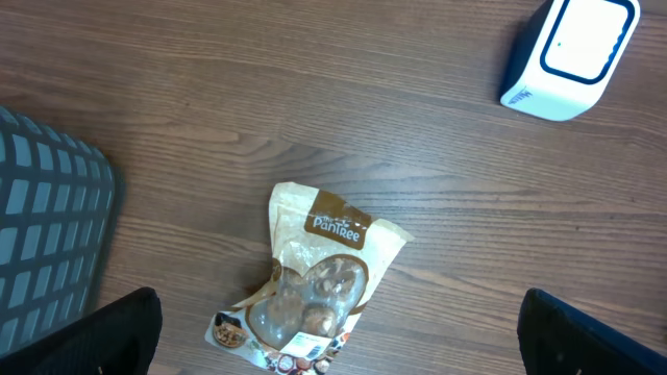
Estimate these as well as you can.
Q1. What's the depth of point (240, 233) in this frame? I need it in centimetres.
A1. Roughly 40.2 cm.

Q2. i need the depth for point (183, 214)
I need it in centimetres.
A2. Looks like 40.2 cm.

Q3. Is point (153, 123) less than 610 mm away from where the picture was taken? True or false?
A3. True.

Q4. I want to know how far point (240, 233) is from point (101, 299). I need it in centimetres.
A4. roughly 18.0 cm

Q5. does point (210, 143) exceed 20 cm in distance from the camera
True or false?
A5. True.

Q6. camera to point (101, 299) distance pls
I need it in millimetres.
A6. 395 mm from the camera.

